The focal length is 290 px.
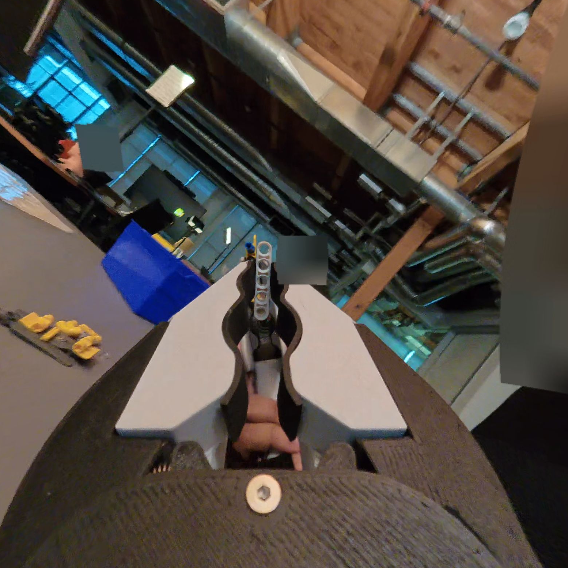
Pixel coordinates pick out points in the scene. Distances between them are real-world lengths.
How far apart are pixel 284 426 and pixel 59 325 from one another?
9.40 inches

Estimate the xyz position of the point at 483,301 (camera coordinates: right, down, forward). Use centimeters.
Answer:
(231.3, 21.9, 359.3)

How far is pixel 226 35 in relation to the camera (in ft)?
9.03

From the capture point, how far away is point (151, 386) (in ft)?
0.23

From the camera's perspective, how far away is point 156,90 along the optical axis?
2362 millimetres

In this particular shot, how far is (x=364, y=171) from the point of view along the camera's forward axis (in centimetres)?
383.1

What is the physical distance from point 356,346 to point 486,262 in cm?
304.9

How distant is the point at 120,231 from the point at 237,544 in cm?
259.3

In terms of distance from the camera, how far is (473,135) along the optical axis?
114.61 inches

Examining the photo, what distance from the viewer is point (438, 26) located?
2.44 metres

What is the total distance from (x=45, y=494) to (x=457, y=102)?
348.2 cm

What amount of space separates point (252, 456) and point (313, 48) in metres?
4.16

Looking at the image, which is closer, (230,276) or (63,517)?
(63,517)

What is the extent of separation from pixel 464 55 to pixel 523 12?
564 millimetres

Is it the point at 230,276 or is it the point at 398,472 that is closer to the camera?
the point at 398,472

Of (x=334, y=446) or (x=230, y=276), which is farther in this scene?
(x=230, y=276)

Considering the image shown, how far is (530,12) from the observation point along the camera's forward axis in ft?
6.34

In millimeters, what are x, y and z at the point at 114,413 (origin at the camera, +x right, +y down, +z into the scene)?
(-39, 30, 64)

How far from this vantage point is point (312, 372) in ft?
0.26

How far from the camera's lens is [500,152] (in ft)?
8.30

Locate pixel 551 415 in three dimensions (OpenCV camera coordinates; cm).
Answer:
(21.3, 10.7, 24.6)
